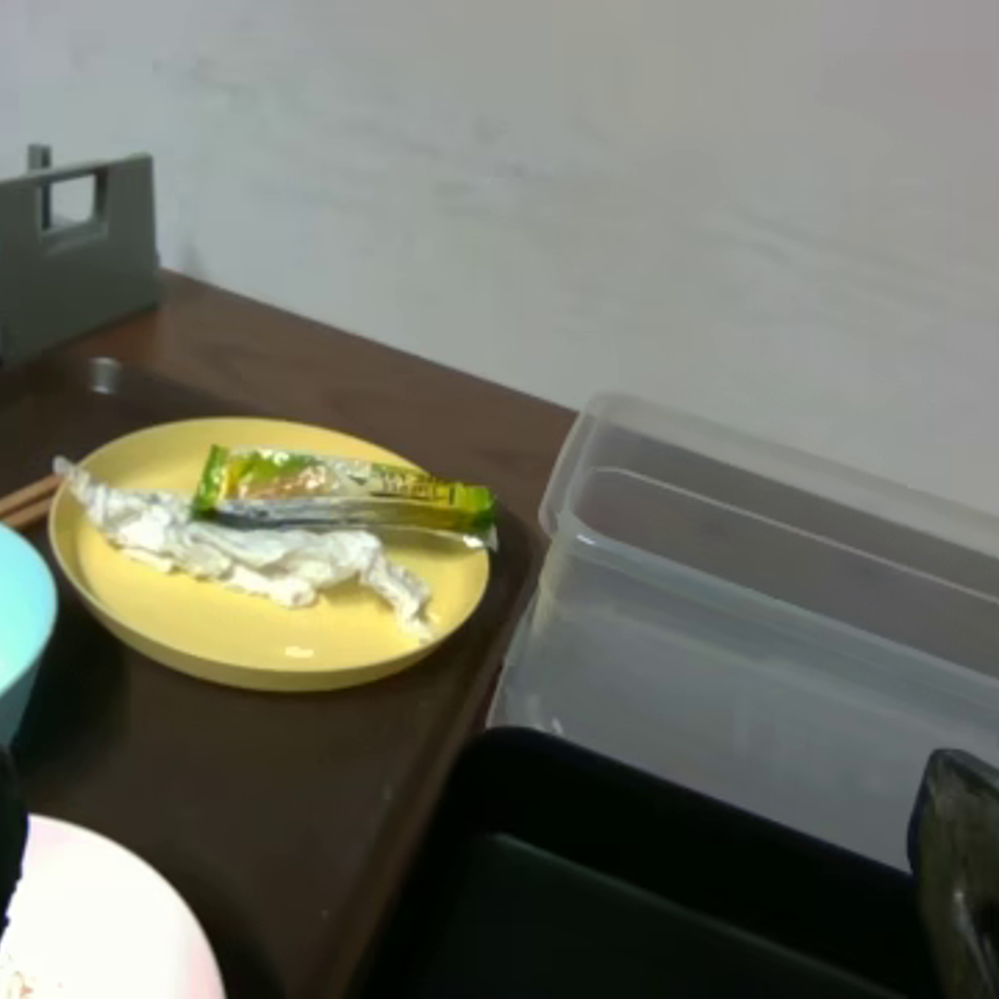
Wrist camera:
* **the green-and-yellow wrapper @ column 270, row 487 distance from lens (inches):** 15
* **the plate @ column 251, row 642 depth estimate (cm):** 35
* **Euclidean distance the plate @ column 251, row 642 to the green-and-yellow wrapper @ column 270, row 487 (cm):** 7
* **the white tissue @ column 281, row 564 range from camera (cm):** 39
